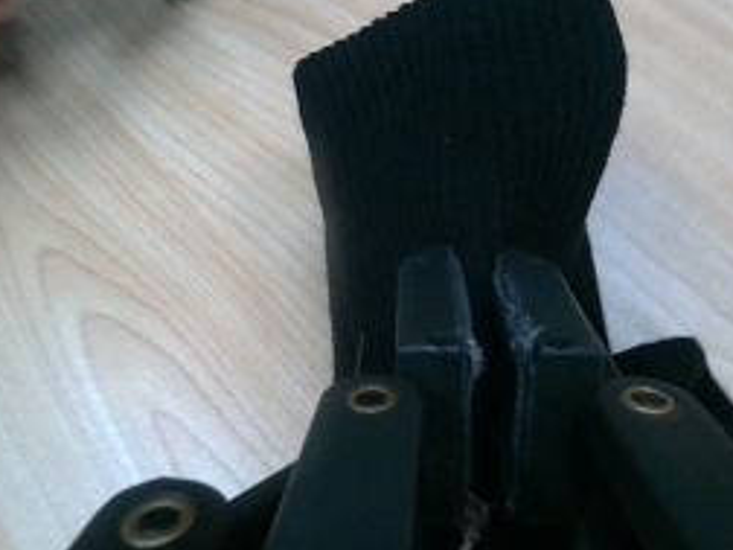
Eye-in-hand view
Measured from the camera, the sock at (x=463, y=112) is 11.7 centimeters away.
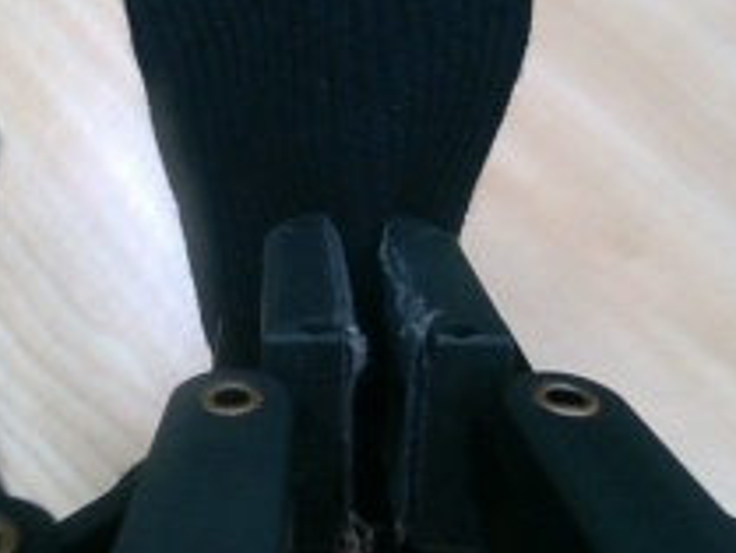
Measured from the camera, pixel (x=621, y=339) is 26.4 centimeters away.
